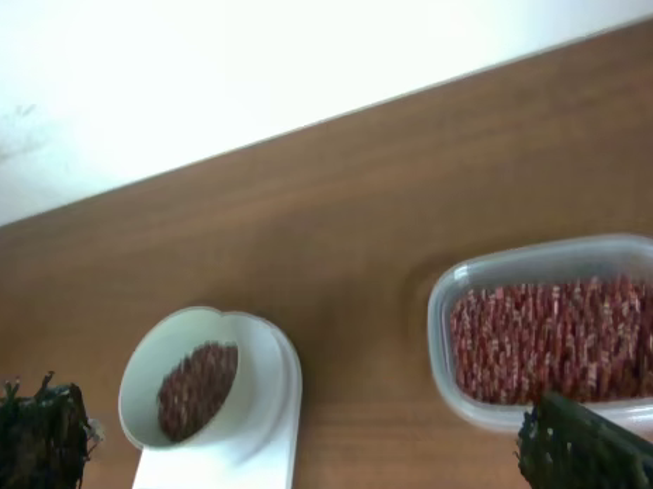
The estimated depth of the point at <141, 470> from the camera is 16 inches.
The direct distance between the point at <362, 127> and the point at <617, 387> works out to 16 inches.
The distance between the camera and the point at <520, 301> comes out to 13 inches.
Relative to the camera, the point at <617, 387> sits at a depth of 11 inches.
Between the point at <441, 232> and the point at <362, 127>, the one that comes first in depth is the point at <441, 232>.
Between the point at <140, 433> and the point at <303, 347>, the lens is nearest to the point at <140, 433>.
